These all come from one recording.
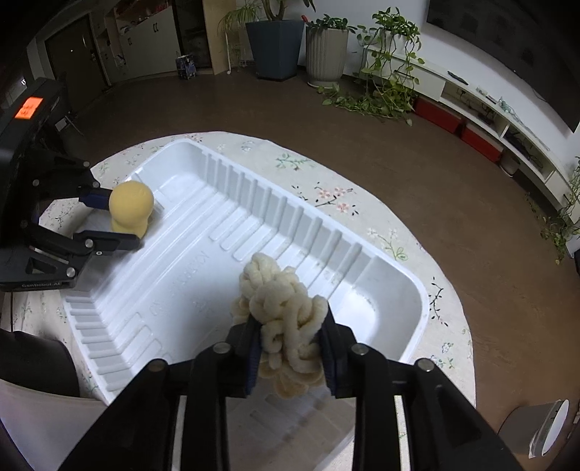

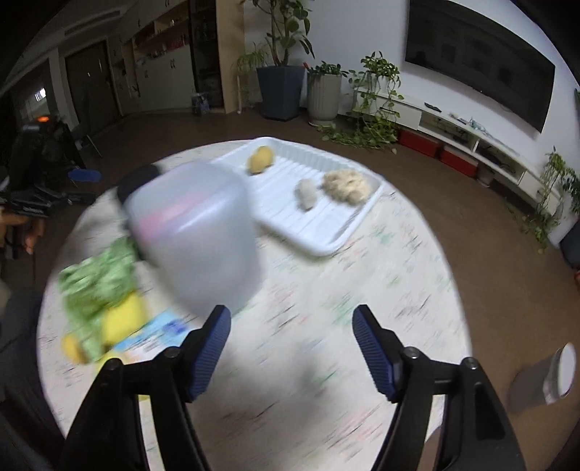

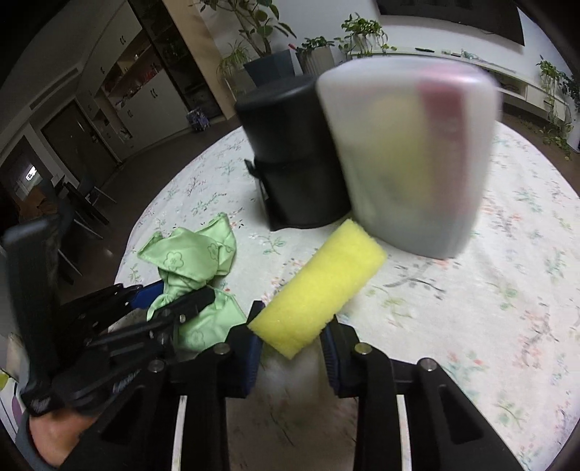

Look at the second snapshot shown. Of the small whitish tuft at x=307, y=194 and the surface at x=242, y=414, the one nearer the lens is the surface at x=242, y=414.
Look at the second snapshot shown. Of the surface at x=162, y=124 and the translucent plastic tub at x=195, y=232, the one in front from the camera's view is the translucent plastic tub at x=195, y=232.
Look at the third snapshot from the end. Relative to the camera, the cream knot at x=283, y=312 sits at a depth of 10 cm.
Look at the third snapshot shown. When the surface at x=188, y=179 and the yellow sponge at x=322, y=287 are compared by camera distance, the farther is the surface at x=188, y=179.
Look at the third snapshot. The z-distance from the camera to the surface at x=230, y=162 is 32 cm.
